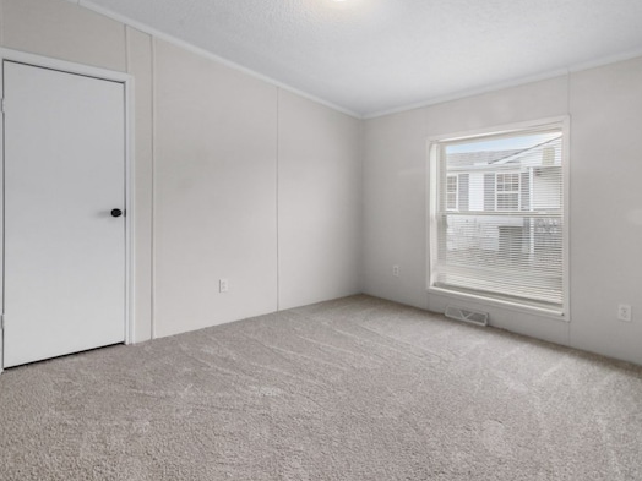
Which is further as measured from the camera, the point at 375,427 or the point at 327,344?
the point at 327,344

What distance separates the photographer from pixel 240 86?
346 centimetres

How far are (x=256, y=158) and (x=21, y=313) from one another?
2.26 metres

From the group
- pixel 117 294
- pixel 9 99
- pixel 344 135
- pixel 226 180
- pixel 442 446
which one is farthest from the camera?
pixel 344 135

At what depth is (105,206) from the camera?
2.73m

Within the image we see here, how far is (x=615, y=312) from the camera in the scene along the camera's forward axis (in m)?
2.90

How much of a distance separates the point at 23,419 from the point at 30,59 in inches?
88.0

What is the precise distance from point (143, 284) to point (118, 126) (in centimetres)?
125

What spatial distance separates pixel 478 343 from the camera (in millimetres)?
3132

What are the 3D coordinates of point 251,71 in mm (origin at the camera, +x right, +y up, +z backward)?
(-673, 1633, -3514)

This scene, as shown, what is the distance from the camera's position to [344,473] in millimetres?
1559

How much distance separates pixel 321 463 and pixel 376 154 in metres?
3.58

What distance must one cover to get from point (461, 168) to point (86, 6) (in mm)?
3516

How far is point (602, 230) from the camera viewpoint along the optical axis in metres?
2.93

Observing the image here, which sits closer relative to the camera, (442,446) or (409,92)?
(442,446)

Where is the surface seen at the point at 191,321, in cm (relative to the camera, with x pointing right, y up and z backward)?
(-115, -71, -324)

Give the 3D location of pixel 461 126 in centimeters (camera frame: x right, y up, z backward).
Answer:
(138, 113, -372)

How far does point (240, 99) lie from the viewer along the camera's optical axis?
3468mm

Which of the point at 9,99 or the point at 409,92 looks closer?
the point at 9,99

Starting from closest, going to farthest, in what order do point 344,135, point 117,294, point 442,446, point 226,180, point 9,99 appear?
point 442,446 → point 9,99 → point 117,294 → point 226,180 → point 344,135

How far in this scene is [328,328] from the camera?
3.42 metres

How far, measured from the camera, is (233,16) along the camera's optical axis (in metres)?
2.60

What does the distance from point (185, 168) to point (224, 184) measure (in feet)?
1.29
